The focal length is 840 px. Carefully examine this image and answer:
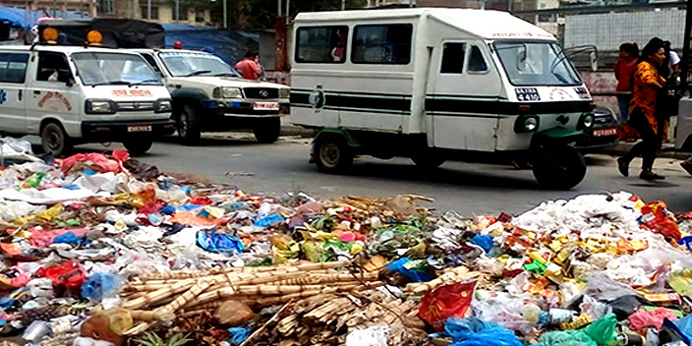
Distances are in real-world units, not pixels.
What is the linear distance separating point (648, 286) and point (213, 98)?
10742mm

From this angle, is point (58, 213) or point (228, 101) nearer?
point (58, 213)

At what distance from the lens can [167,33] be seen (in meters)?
23.7

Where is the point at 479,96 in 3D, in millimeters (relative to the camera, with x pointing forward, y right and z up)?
(9938, 1545, 892)

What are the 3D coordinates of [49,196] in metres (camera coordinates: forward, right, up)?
(8.51, -3.06, -0.24)

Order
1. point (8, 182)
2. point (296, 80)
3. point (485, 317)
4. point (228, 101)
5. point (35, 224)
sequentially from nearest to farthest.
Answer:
point (485, 317), point (35, 224), point (8, 182), point (296, 80), point (228, 101)

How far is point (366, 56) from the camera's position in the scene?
1087cm

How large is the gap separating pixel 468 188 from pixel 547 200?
1159 mm

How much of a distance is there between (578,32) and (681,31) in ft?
5.58

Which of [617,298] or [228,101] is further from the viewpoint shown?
[228,101]

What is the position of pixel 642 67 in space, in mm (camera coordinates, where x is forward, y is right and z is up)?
(10419, 3565, 1281)

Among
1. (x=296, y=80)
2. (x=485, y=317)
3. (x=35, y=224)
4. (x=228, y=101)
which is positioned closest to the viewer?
(x=485, y=317)

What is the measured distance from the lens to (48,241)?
269 inches

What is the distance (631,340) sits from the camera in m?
4.52

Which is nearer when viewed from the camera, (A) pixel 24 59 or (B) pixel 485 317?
(B) pixel 485 317

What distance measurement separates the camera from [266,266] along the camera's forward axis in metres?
5.70

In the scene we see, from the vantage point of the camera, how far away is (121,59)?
13112 mm

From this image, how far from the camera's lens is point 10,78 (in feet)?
43.2

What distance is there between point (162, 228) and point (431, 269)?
2738mm

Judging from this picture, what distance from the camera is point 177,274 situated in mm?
5463

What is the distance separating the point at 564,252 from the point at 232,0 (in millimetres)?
19766

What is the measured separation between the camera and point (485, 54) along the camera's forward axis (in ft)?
32.5

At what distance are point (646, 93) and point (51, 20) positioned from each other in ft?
53.6
